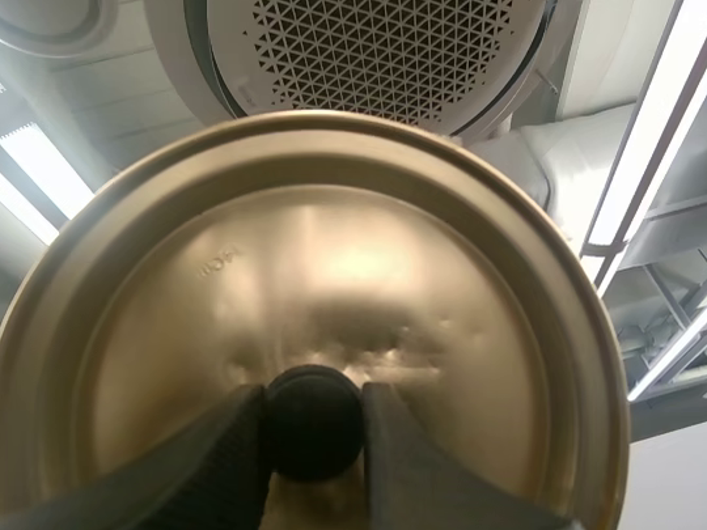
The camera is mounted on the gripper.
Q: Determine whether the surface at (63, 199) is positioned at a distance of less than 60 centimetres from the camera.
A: No.
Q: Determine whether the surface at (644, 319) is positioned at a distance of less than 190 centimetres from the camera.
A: No.
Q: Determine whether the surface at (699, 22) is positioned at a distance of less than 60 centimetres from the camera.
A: No.
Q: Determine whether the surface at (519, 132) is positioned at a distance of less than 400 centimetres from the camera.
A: Yes.
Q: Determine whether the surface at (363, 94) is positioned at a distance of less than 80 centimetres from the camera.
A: No.
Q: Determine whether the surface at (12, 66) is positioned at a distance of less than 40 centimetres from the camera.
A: No.
